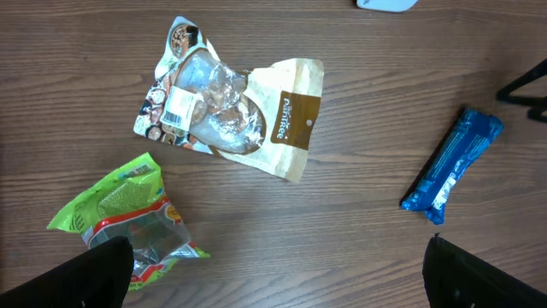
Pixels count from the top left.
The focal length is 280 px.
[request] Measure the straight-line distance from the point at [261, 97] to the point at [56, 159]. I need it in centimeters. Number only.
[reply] 27.0
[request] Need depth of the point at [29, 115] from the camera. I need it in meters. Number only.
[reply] 0.345
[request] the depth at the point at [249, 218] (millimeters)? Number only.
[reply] 380
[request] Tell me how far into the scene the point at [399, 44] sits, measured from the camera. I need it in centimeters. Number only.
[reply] 42.6
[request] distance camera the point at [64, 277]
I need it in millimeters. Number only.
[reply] 66
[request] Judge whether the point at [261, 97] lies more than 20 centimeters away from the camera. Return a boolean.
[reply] True
